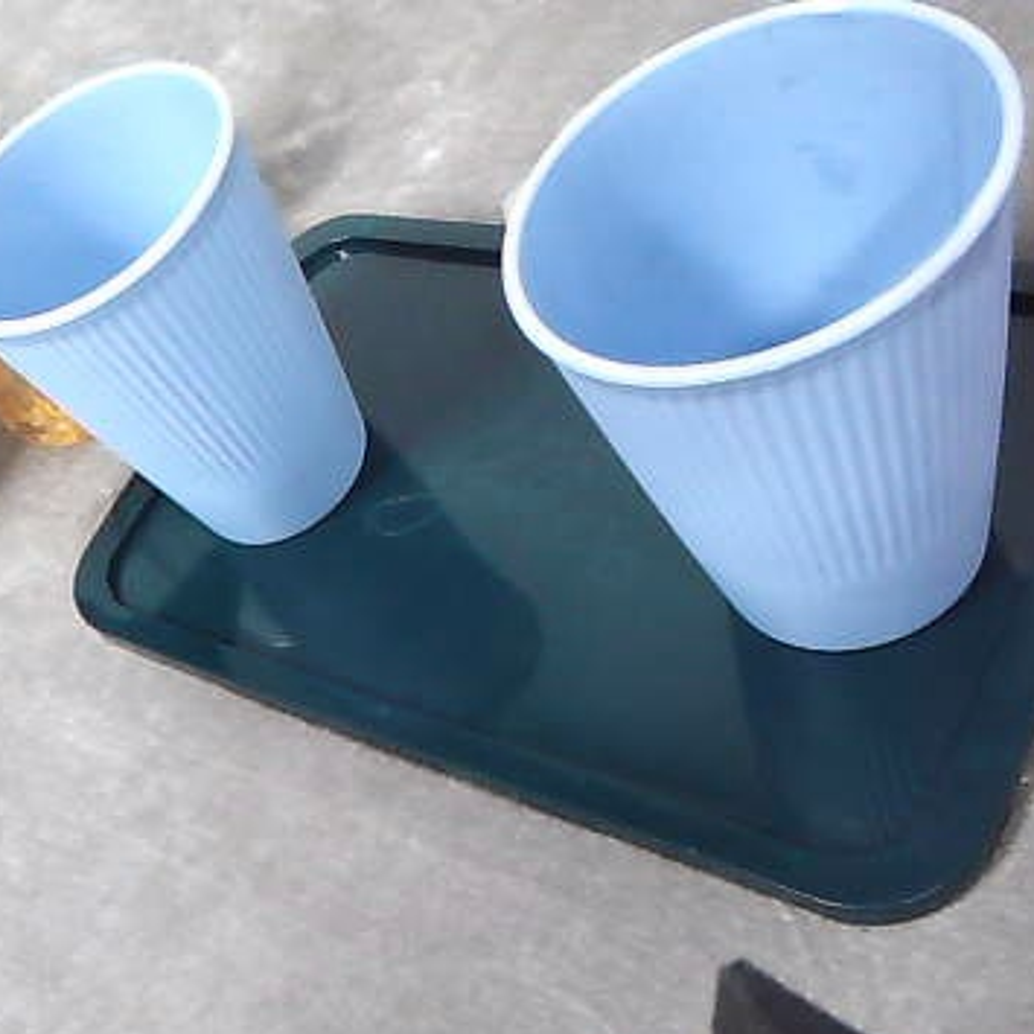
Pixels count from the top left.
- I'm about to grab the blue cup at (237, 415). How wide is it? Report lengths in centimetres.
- around 7.1 cm
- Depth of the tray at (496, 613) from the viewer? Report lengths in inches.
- around 13.3 in
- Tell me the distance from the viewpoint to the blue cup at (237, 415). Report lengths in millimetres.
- around 333 mm
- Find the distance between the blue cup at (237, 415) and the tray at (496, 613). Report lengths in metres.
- around 0.083 m
